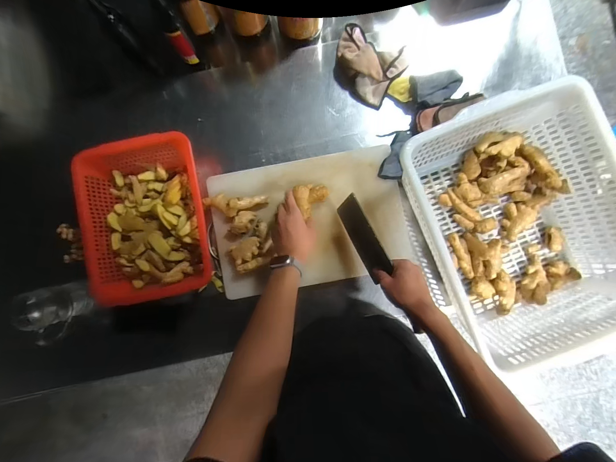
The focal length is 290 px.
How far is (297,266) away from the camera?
51.9cm

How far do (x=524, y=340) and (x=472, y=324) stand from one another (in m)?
0.167

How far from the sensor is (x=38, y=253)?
1599 millimetres

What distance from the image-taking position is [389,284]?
0.527m

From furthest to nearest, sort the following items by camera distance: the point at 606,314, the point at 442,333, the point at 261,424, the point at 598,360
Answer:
the point at 598,360, the point at 606,314, the point at 442,333, the point at 261,424

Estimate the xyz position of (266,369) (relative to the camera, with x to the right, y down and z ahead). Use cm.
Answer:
(-5.4, 17.9, 37.1)

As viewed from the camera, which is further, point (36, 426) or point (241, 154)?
point (36, 426)

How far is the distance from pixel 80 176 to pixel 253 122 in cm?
40.0

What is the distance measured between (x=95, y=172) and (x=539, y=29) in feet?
3.692

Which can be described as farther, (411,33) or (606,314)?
(411,33)

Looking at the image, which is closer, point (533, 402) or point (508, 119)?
point (508, 119)

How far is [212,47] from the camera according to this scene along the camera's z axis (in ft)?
2.622

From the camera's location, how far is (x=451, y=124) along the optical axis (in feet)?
1.770

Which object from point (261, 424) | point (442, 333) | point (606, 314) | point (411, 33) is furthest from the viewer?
point (411, 33)

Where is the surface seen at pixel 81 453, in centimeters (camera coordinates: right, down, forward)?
(-125.9, 123.4, 158.9)

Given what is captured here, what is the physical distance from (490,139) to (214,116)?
0.659 meters

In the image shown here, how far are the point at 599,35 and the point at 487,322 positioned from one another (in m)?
1.936

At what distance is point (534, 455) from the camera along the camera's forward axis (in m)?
0.343

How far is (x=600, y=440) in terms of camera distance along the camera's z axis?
151.3 cm

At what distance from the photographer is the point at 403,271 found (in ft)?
1.721

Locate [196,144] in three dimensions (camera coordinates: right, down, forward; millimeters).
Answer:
(-283, -221, 728)

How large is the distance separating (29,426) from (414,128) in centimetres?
229.6

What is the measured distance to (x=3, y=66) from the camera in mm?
782
